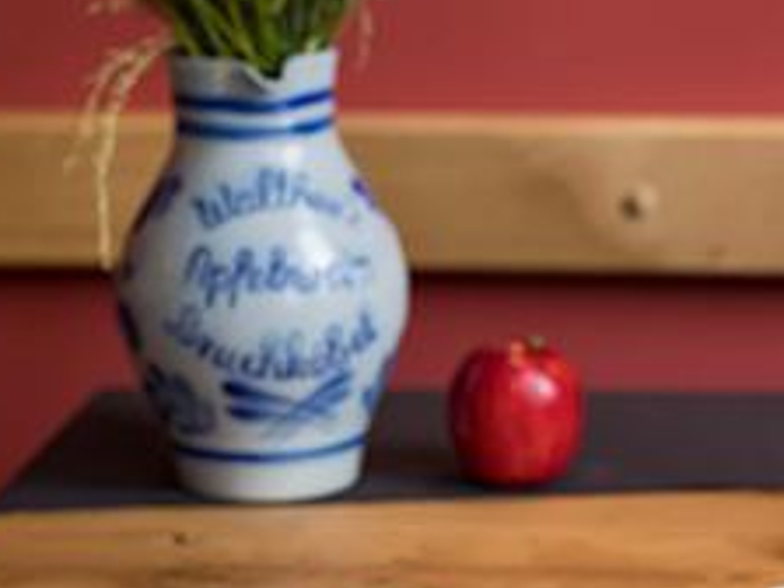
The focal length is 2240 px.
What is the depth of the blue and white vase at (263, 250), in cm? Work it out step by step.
Endpoints: (243, 63), (252, 503)
True size ≈ 31.8 cm
Apparent size = √((252 − 243)² + (503 − 63)²) = 440 px
Depth = focal length × true size / apparent size = 2240 × 31.8 / 440 = 161.9 cm
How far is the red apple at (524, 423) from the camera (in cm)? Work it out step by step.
Endpoints: (515, 339), (515, 488)
True size ≈ 11.1 cm
Apparent size = 488 − 339 = 149 px
Depth = focal length × true size / apparent size = 2240 × 11.1 / 149 = 166.9 cm
